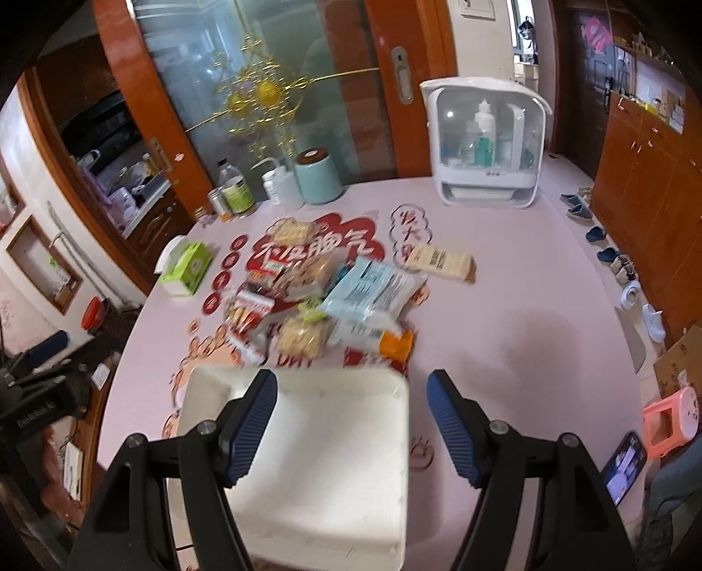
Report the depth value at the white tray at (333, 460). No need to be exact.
around 317 mm

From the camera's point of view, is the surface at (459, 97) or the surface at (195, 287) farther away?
the surface at (195, 287)

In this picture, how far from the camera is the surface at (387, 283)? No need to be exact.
around 437 mm

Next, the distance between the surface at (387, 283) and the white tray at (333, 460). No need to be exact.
around 286 mm

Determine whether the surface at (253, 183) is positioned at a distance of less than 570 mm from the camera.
no

